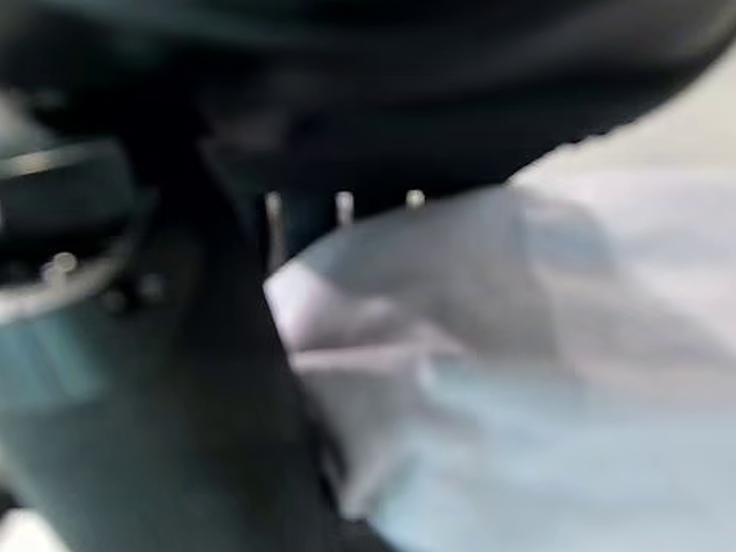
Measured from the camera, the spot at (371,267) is 97 mm away.
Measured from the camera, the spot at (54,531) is 67 mm away.
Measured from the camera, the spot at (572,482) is 92 mm away.
